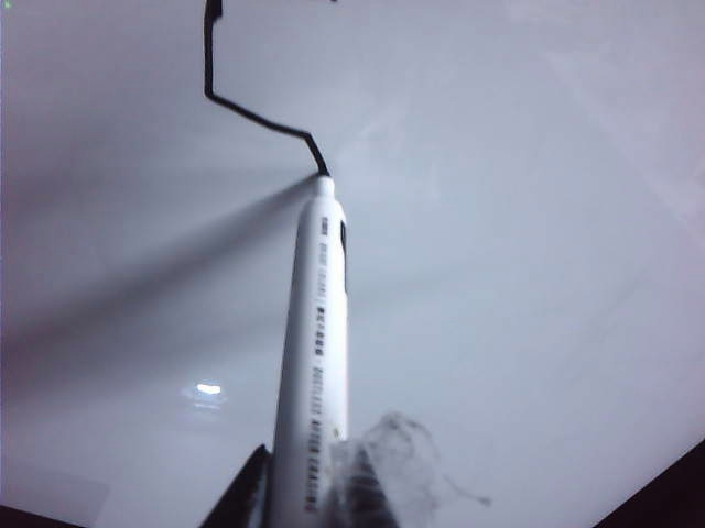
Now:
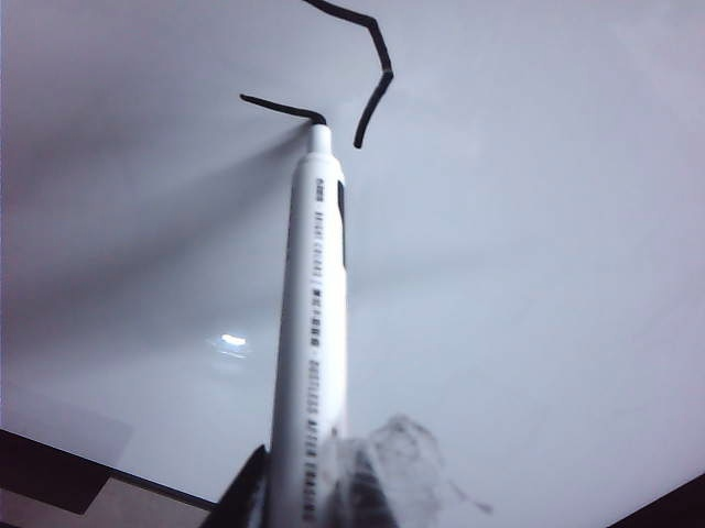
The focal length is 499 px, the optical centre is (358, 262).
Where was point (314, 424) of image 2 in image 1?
moved
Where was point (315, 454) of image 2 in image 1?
moved
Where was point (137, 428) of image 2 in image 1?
[112, 486]
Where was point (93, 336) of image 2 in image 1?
[68, 396]
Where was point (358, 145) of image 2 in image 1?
hidden
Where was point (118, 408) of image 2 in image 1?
[93, 467]
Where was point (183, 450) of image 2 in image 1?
[159, 505]
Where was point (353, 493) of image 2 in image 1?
on the gripper
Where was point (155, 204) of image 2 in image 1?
[131, 270]
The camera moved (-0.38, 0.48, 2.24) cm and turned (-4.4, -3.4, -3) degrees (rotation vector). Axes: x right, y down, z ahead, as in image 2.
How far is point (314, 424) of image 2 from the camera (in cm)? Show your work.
Same point in image 1: it moved, so can't triangulate
Depth ≈ 9.4 cm
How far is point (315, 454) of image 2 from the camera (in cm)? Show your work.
Same point in image 1: it moved, so can't triangulate
Depth ≈ 9.0 cm
